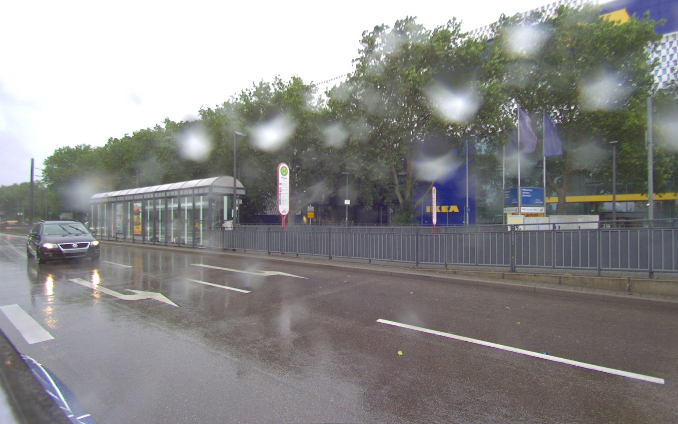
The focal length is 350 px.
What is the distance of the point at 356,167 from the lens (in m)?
31.6

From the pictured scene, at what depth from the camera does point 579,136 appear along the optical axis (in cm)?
3326

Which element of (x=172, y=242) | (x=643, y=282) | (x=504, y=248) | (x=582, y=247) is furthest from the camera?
(x=172, y=242)

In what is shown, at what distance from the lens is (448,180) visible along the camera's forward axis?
59.0 meters

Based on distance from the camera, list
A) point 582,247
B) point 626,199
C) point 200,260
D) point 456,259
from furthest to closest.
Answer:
point 626,199 → point 200,260 → point 456,259 → point 582,247

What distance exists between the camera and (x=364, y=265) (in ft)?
30.6

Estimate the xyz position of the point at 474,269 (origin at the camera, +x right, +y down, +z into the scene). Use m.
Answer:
(3.11, 1.25, 7.79)

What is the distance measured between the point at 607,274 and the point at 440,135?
23274 mm

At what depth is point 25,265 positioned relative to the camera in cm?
1210

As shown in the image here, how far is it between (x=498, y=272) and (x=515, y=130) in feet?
96.8

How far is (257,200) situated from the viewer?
5029cm

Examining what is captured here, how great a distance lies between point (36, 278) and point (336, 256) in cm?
794

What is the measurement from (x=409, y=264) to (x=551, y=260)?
10.5ft

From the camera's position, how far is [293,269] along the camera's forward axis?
32.2 feet

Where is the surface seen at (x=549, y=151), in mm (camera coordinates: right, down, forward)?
(18621, -4949, 30378)

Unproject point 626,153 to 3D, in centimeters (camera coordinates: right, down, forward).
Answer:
(2278, -433, 2745)

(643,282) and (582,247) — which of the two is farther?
(582,247)

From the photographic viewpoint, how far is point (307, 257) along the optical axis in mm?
11309

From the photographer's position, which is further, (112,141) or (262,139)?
(112,141)

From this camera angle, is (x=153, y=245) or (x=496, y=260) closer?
(x=496, y=260)

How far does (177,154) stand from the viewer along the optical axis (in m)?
52.1

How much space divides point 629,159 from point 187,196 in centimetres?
3198

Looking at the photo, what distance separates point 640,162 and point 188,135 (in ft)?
153
